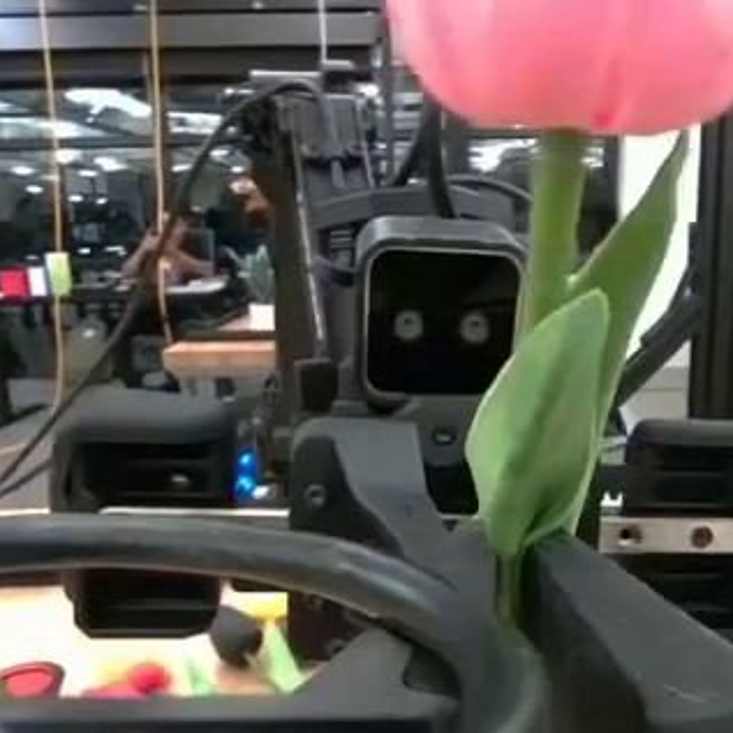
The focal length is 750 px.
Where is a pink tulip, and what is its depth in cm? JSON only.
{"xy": [588, 65], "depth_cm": 7.5}
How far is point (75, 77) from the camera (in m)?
4.047
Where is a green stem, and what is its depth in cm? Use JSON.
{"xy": [558, 183], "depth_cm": 8.7}
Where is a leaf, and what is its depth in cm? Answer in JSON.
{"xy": [537, 426], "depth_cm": 9.3}
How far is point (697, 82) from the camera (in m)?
0.077
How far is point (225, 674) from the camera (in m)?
0.527
